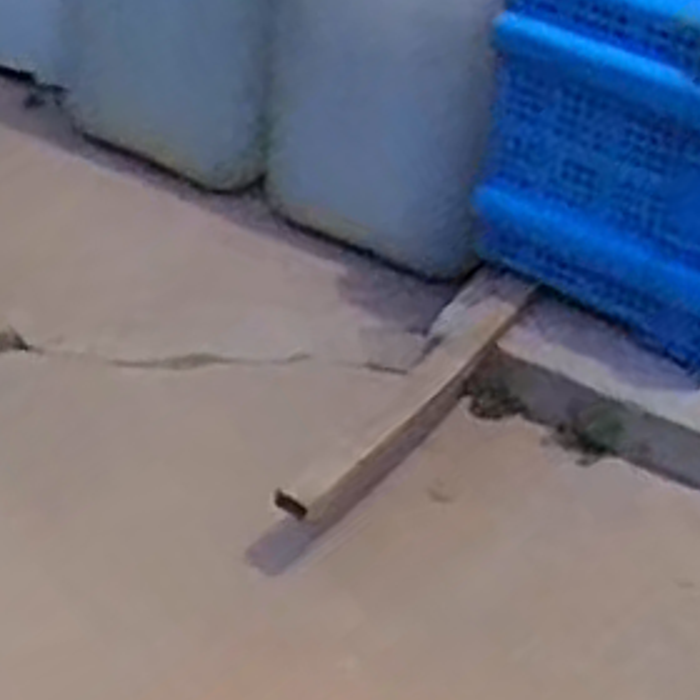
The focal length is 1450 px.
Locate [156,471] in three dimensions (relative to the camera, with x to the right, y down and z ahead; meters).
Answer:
(-0.181, 0.115, 1.379)

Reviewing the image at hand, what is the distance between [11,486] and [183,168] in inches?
23.39

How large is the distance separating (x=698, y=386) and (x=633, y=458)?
3.79 inches

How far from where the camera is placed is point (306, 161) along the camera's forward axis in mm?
1687

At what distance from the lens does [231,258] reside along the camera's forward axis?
5.370 feet

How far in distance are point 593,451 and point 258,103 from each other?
58.3cm

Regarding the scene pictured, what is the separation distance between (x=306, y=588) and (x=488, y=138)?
512mm

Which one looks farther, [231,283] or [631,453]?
[231,283]

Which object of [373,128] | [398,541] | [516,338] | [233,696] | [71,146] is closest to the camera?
[233,696]

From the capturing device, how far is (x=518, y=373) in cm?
146.0

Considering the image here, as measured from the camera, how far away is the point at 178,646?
45.92 inches

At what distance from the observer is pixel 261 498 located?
1.27 m

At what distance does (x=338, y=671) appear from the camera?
1156mm

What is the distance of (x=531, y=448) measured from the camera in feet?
4.72

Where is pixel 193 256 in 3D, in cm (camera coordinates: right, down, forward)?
(-17.3, -10.3, 165.4)

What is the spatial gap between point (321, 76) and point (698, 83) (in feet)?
1.58

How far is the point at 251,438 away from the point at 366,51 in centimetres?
44.9

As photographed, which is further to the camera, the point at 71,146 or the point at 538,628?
the point at 71,146

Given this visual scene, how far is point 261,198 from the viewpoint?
175.8 cm

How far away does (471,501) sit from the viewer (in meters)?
1.36

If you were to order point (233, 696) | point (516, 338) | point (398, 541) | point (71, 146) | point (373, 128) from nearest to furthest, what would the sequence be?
point (233, 696) → point (398, 541) → point (516, 338) → point (373, 128) → point (71, 146)

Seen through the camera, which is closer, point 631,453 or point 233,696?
point 233,696

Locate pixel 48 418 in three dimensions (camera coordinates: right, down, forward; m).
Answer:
(-0.295, 0.069, 1.460)
